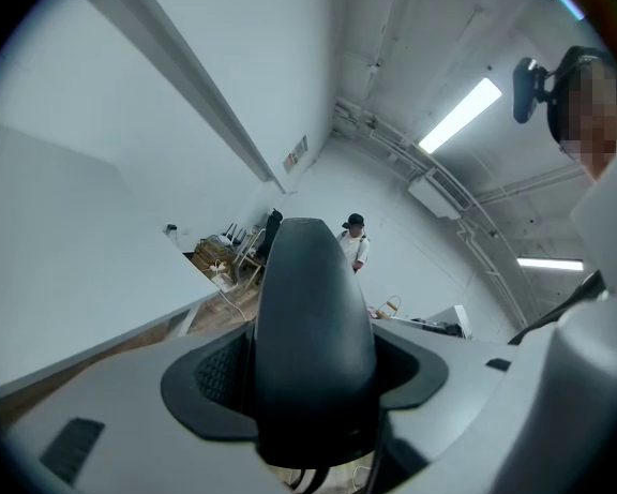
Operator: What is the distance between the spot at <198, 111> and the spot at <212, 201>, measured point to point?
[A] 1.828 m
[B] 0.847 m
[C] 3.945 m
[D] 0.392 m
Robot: B
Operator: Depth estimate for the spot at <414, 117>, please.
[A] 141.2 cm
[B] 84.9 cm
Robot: A
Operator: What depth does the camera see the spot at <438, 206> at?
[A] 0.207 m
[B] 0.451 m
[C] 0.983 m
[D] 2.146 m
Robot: D
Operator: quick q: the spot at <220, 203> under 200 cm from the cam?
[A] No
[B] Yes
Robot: B
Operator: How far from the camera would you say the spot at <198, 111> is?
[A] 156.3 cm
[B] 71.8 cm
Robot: B
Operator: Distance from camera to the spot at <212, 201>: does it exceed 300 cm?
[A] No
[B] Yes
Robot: A
